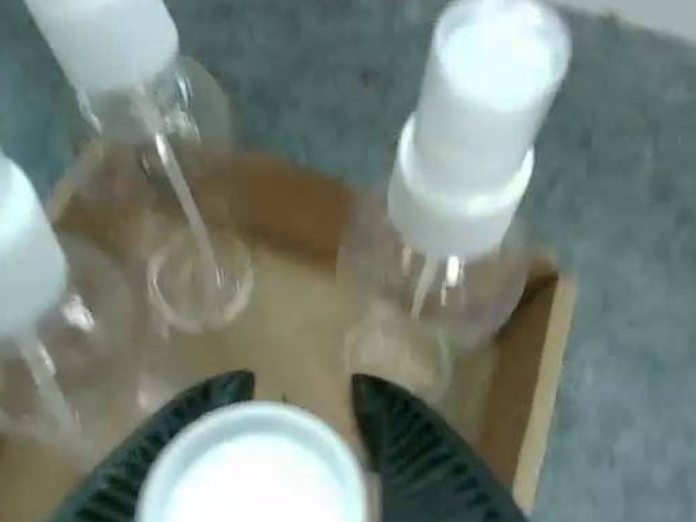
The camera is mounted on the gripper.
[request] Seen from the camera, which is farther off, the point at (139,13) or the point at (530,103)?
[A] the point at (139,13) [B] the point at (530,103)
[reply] [A]
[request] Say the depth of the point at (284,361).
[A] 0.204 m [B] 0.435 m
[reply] [A]
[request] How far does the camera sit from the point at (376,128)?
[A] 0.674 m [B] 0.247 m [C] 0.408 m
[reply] [B]
